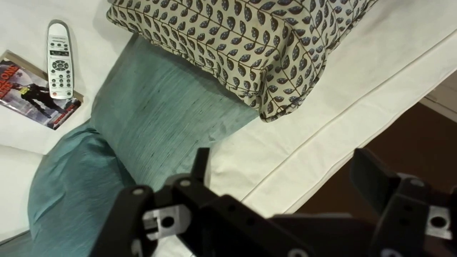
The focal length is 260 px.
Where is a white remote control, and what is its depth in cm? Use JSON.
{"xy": [59, 59], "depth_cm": 57.4}
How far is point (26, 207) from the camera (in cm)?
79.8
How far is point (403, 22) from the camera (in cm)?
49.8
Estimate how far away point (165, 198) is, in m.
0.112
